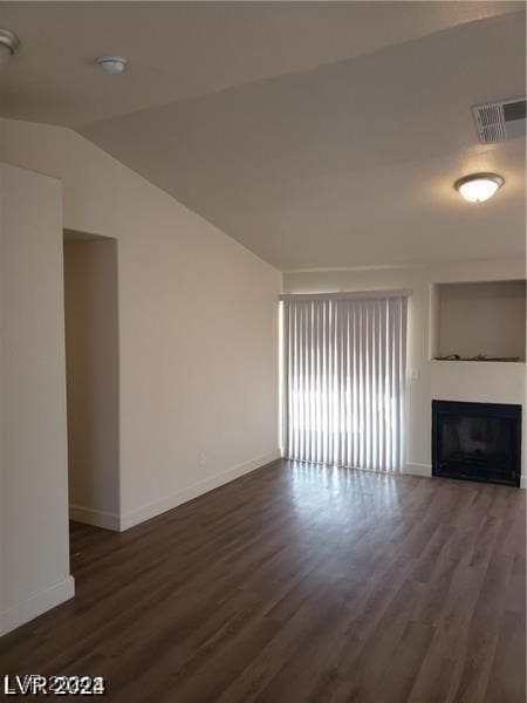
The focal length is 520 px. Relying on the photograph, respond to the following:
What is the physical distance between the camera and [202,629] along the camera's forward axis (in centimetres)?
270

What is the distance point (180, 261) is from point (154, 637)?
9.99 feet

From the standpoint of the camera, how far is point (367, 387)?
19.2 feet

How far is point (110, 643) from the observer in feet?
8.45

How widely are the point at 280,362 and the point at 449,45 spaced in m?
4.32

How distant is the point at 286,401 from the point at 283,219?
2.44 meters

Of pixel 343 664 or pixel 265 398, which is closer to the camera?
pixel 343 664

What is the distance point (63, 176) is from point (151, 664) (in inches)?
120

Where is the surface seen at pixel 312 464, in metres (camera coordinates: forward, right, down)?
(6.13, 0.58, 1.34)

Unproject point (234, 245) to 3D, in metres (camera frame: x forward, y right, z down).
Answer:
(5.44, -0.30, -1.11)

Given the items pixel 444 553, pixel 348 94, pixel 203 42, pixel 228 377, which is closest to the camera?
pixel 203 42

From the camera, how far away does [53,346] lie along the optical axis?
9.50ft

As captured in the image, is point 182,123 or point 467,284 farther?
point 467,284

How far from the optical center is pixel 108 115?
319 centimetres

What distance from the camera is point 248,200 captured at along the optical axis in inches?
176

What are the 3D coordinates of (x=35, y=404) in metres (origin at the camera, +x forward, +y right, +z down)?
(2.81, -1.24, 0.29)

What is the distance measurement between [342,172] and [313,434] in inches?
131

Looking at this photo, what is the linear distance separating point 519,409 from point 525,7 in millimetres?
3935

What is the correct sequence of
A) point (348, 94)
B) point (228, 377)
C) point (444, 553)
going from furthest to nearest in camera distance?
point (228, 377)
point (444, 553)
point (348, 94)

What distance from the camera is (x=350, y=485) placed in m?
5.26

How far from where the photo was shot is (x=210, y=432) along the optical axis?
5098 millimetres

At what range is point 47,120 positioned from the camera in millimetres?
3328

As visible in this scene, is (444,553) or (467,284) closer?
(444,553)
